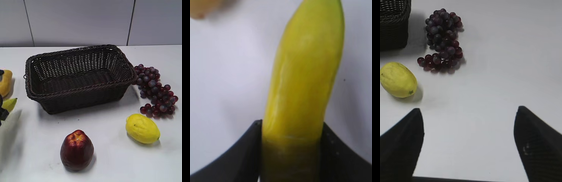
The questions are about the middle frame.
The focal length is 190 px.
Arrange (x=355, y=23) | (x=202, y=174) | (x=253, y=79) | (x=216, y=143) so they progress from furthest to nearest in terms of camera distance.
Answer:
(x=216, y=143)
(x=253, y=79)
(x=355, y=23)
(x=202, y=174)

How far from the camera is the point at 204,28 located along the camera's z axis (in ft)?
0.472

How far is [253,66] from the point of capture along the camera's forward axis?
0.490 ft

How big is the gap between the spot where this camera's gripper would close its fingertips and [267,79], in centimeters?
5.2

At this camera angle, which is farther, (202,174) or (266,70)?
(266,70)

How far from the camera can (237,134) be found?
0.169 meters

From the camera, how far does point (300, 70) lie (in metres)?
0.084

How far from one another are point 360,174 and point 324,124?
0.153ft

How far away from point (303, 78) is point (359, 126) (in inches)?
3.83

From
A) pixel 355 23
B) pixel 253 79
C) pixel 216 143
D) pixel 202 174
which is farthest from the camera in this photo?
pixel 216 143

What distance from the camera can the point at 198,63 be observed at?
153 millimetres

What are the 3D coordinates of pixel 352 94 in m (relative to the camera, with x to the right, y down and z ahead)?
(0.058, 0.003, 0.148)

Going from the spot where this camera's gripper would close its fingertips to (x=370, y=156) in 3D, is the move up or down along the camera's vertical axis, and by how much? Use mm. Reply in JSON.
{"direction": "down", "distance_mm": 28}

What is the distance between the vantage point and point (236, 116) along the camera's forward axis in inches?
6.46

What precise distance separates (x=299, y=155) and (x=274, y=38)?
0.287ft

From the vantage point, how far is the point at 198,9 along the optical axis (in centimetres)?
13.7

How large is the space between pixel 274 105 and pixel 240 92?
0.245 ft

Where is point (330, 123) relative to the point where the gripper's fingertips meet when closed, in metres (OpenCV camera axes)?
(0.037, -0.002, 0.036)

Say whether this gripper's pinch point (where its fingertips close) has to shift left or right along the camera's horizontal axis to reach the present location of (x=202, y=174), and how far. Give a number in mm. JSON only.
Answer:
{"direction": "left", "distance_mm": 33}

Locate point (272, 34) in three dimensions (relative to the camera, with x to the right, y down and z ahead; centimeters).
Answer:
(-0.6, -4.3, 14.0)

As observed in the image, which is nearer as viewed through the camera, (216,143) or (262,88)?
(262,88)

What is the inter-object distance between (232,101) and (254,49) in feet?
0.161

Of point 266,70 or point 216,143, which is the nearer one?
point 266,70

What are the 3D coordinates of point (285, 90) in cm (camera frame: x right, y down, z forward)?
(0.2, 0.0, 8.6)

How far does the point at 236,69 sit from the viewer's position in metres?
0.152

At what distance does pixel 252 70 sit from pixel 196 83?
0.049 metres

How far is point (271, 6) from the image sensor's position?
134mm
